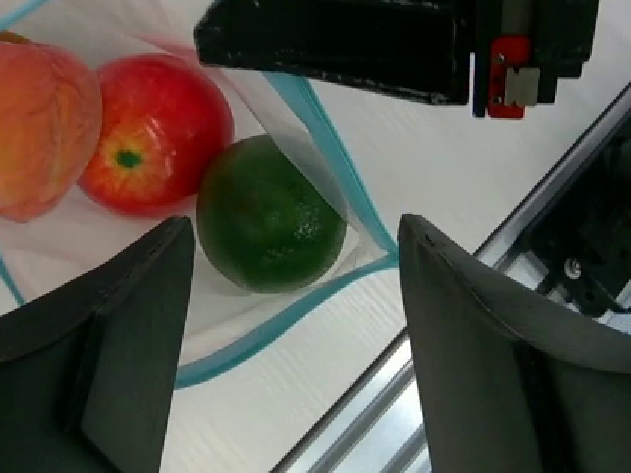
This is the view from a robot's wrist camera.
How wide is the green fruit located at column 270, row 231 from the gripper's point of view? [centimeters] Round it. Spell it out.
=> six centimetres
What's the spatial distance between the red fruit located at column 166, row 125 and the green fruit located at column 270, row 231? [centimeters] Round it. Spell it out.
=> seven centimetres
